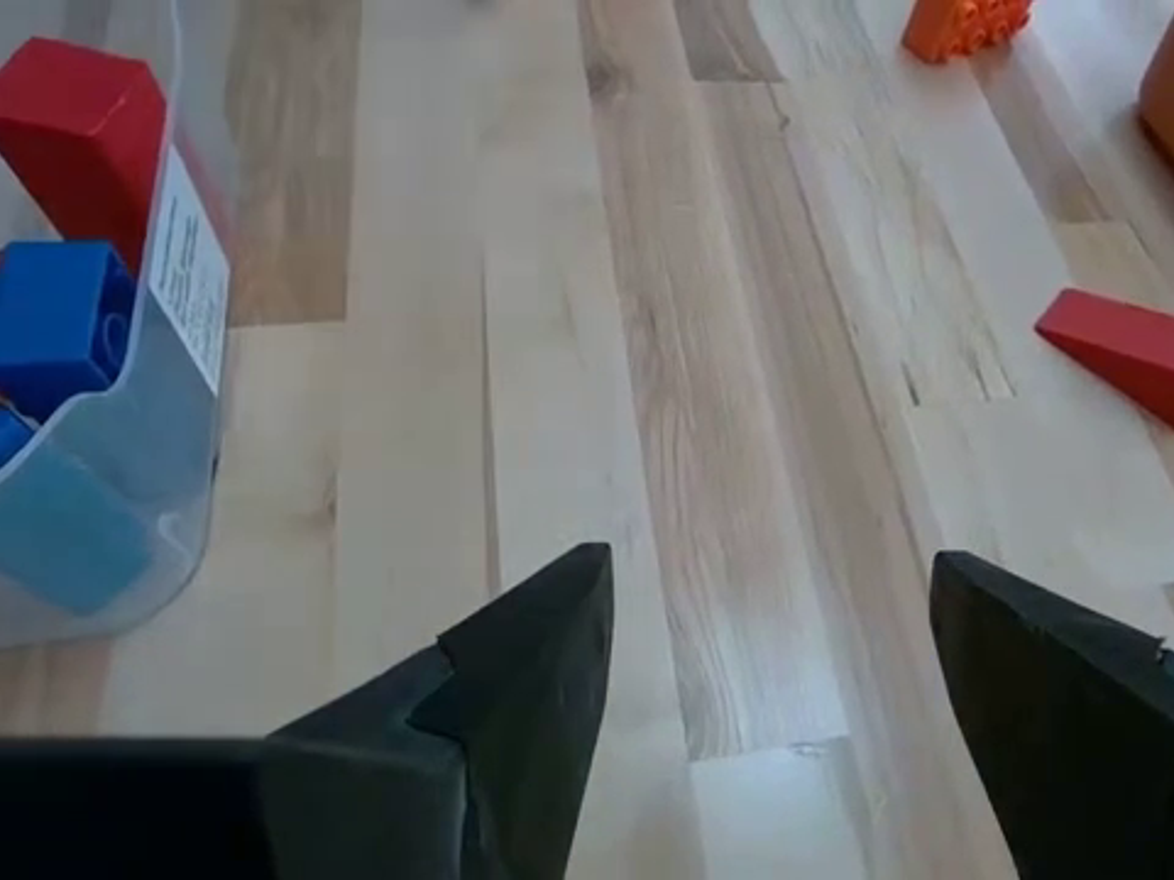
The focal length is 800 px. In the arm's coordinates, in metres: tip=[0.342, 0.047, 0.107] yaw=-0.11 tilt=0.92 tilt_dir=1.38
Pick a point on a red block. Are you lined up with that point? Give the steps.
Red block: at (1136, 355)
Going straight down, the gripper lands at: (699, 747)
Gap right in the picture: about 0.148 m
Gap up in the picture: about 0.128 m
Picture right, in the arm's axes = (cos(yaw), sin(yaw)) = (cos(-0.11), sin(-0.11)) = (0.994, -0.110)
Picture up, in the arm's axes = (-sin(yaw), cos(yaw)) = (0.110, 0.994)
Move = gap right * picture right + gap up * picture up = 0.148 * (0.994, -0.110) + 0.128 * (0.110, 0.994) = (0.161, 0.111) m
Goal = tip + move = (0.342, 0.047) + (0.161, 0.111) = (0.503, 0.158) m
Distance to move = sqrt(0.161^2 + 0.111^2) = 0.196 m
Lined up (within 0.02 m)? 0.196 >= 0.02, so no
